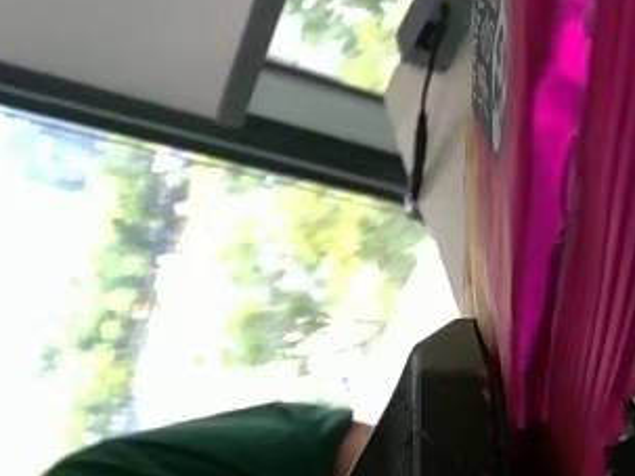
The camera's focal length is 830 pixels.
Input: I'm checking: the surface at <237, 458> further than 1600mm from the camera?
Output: no
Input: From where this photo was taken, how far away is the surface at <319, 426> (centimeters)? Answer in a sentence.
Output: The surface at <319, 426> has a depth from the camera of 83.8cm.
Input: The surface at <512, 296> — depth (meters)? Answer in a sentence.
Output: Measured from the camera, the surface at <512, 296> is 0.064m away.
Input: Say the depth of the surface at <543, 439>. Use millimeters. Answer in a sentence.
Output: Looking through the camera, the surface at <543, 439> is about 63mm away.
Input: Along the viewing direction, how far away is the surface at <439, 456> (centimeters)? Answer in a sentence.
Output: The surface at <439, 456> sits 6.6cm from the camera.
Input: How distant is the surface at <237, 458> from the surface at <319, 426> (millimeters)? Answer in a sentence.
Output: The surface at <319, 426> and the surface at <237, 458> are 88mm apart.
